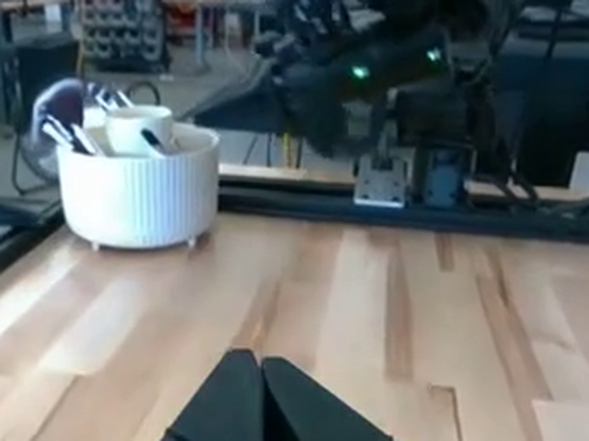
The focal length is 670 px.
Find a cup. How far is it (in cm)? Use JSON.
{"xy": [137, 123], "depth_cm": 57.0}
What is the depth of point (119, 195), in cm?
57.3
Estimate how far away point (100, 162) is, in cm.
56.3
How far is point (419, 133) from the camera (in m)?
0.65
